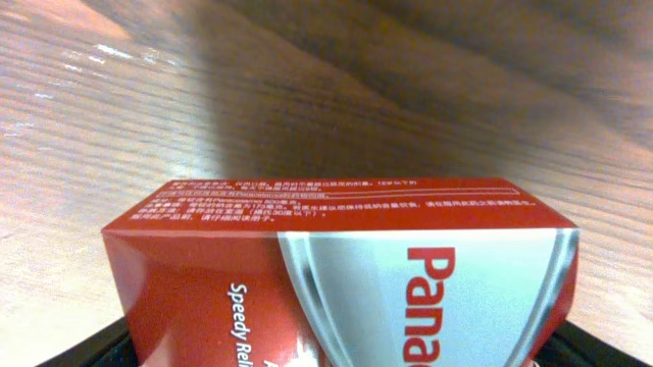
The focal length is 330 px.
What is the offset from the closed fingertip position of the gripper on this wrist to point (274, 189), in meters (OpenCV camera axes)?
(-0.011, -0.033, -0.020)

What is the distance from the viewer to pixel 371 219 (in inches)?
2.37

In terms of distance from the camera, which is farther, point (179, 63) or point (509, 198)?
point (179, 63)

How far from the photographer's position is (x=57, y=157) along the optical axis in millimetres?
109

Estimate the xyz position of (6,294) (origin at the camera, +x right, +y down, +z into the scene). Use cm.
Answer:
(-13.7, 4.7, 13.9)

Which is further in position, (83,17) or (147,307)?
(83,17)

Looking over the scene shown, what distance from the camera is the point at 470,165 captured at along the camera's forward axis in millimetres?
103

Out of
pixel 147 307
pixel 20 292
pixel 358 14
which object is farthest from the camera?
pixel 20 292

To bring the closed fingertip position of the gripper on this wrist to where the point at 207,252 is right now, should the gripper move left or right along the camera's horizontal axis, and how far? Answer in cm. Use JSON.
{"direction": "left", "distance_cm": 2.0}

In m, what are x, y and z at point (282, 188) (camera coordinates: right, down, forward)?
(-0.011, 0.001, 0.076)

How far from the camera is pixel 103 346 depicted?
6.1cm

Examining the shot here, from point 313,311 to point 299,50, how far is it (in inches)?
2.67

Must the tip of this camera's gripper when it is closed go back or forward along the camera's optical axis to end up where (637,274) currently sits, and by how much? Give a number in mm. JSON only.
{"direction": "forward", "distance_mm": 22}

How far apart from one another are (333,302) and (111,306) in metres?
0.126

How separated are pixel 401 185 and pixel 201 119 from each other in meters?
0.064

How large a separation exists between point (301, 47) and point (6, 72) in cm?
8.9

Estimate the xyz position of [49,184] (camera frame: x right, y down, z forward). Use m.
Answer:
(-0.097, 0.000, 0.114)

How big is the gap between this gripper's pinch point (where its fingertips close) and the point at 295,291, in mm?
39

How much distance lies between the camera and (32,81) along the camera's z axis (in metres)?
0.099

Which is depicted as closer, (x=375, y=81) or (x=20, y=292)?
(x=375, y=81)

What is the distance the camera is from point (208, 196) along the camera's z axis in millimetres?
72

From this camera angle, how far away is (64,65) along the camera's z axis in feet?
0.316

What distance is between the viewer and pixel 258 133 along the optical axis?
10.2cm

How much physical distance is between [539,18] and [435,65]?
28 mm

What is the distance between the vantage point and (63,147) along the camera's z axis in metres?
0.108

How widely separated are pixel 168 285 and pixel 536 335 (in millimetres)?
69

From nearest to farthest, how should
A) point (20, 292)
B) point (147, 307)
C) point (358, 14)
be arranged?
point (147, 307) → point (358, 14) → point (20, 292)
